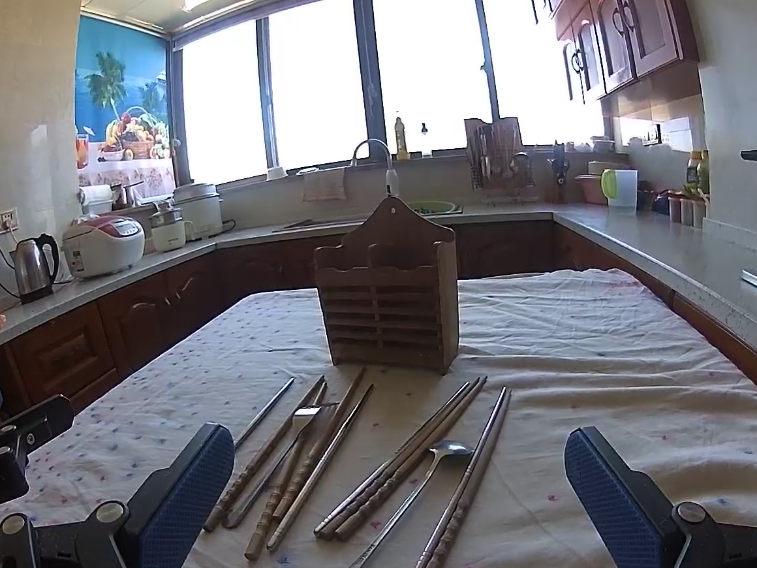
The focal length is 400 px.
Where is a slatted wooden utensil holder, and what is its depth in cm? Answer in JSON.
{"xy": [386, 285], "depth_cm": 41.6}
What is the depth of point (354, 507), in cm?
24.4
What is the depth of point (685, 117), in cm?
108.1
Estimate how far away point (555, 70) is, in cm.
176.5
